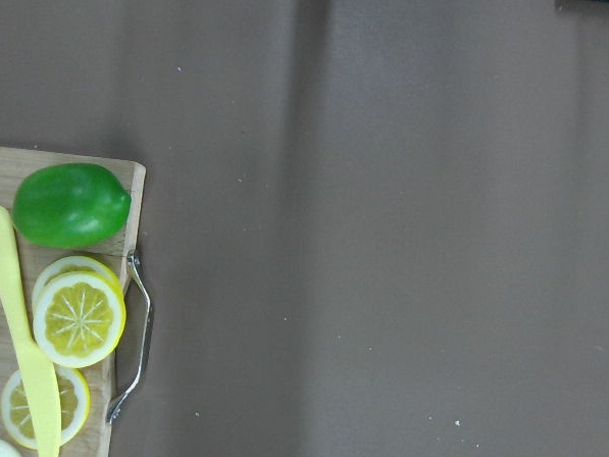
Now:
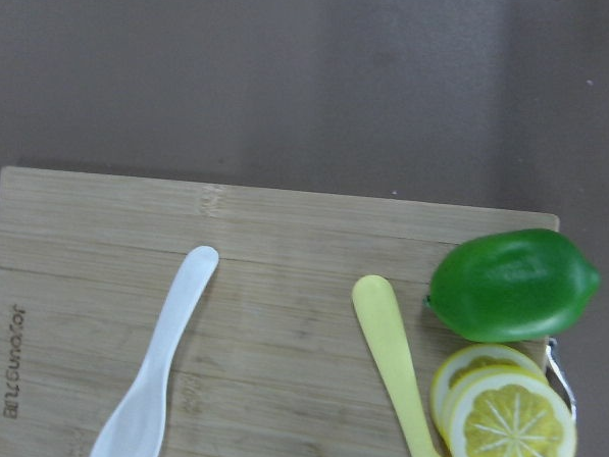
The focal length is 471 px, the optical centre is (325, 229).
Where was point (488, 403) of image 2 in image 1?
[63, 297]
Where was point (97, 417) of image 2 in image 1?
out of view
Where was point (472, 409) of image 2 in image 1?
[52, 302]
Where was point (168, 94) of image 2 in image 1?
out of view
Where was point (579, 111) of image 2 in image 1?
[170, 89]
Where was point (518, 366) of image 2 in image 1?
[94, 271]
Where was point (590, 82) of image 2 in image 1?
[178, 67]
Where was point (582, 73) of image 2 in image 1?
[174, 61]
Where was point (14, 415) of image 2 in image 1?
out of view
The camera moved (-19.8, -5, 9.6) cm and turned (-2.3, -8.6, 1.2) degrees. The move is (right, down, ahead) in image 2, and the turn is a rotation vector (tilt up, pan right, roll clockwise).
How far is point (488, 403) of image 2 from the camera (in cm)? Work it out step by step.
Match in image 1: (63, 297)
Lens distortion: small
Without the rotation = (63, 297) rotated by (2.3, 8.6, -1.2) degrees = (151, 278)
Parallax in x = 151 - 488 = -337 px
Pixels from centre = 151 - 325 = -174 px
Depth = (focal length * move right - pixels from centre * move ahead) / parallax = (471 * (-19.8) - (-174) * 9.6) / (-337) = (-9325.8 - (-1670.4)) / (-337) = -7655.4 / (-337) = 22.7 cm
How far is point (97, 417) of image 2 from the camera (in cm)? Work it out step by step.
Match in image 1: out of view, so can't triangulate
Depth by eye ≈ 28.3 cm
